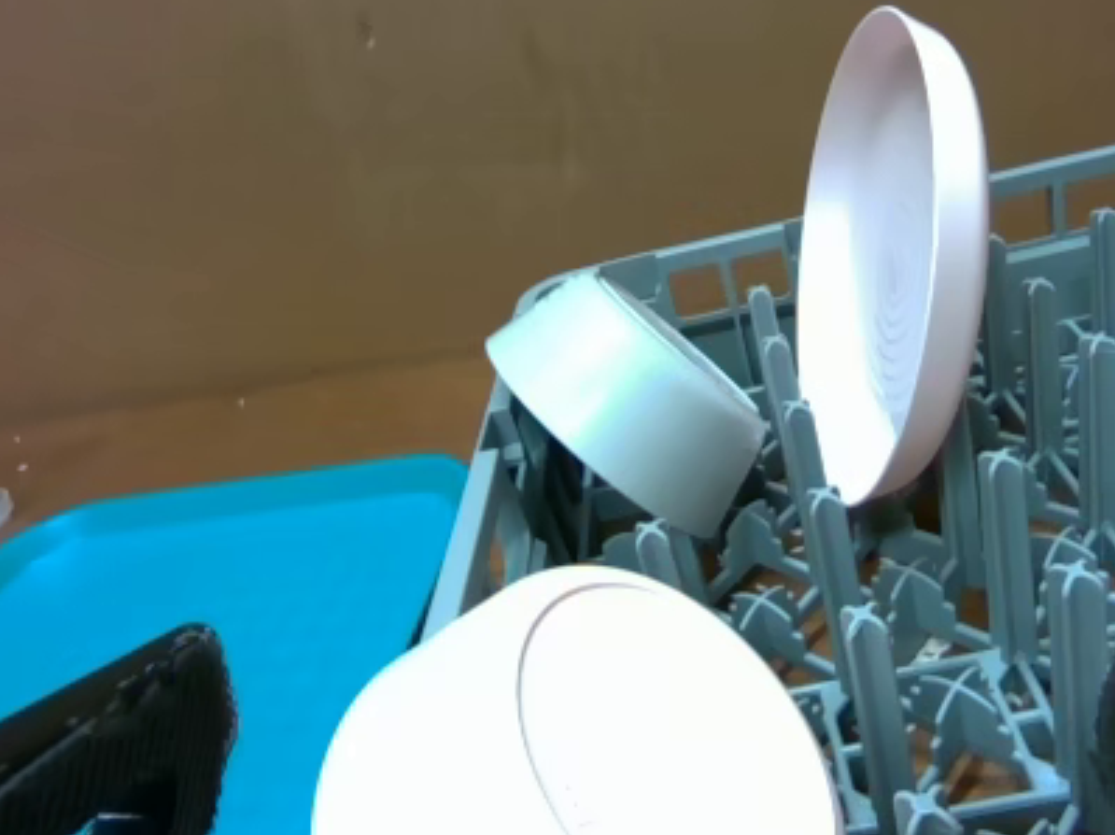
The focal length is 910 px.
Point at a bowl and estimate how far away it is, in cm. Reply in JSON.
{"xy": [586, 727], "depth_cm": 18.1}
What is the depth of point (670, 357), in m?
0.32
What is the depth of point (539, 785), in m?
0.16
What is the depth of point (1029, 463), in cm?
38.3
